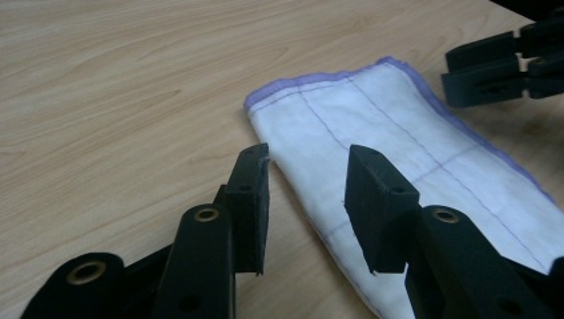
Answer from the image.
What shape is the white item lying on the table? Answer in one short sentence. It is a flat, roughly rectangular shape.
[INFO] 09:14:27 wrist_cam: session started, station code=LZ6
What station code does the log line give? Station code LZ6
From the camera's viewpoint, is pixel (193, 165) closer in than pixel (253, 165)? nope
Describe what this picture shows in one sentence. Dark gripper fingers are held over a white cloth with purple edging that lies on a light wood-grain surface.
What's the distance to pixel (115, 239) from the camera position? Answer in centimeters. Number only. 13.2
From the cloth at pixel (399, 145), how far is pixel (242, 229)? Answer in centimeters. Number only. 13.1
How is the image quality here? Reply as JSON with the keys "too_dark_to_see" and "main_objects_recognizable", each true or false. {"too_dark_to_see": false, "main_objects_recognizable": true}
